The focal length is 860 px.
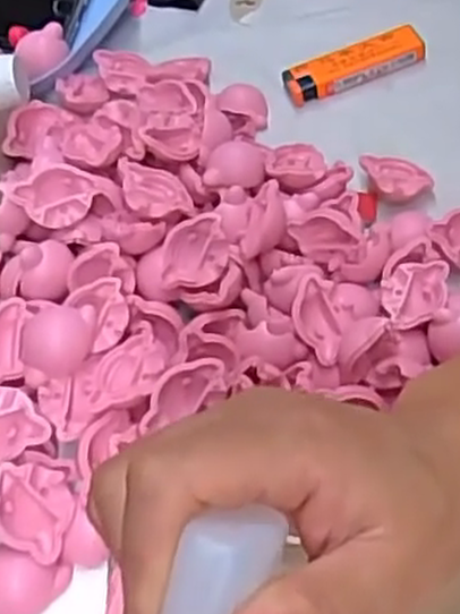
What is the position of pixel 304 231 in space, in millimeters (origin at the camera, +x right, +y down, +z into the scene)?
(34, -35, 393)

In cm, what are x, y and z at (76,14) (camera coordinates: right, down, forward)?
(-9.2, -17.5, 50.8)

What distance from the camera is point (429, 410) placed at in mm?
278

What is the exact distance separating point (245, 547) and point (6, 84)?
0.894 ft

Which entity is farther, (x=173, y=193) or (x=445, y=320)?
(x=173, y=193)

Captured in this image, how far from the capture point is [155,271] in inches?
15.75

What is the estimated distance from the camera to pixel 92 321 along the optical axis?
1.229ft

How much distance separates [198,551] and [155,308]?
202 millimetres

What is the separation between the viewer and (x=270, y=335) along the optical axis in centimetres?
37.2

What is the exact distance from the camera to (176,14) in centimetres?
52.0

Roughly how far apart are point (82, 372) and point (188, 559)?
0.190 m

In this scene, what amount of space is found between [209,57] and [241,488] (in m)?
0.334

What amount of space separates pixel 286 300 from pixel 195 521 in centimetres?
18.5

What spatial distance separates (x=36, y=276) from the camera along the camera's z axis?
15.51 inches

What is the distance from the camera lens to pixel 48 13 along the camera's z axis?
51.1cm

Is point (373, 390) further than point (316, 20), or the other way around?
point (316, 20)

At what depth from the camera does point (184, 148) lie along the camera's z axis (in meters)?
0.430

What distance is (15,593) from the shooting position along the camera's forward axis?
346 millimetres

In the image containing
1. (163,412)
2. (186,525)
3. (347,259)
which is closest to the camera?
(186,525)

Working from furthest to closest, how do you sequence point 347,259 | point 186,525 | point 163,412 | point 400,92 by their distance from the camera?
point 400,92 > point 347,259 > point 163,412 > point 186,525

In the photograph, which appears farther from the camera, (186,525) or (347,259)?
(347,259)

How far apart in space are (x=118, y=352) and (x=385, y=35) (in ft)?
0.757

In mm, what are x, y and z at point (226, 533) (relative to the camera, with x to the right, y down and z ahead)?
(0, 49, 204)
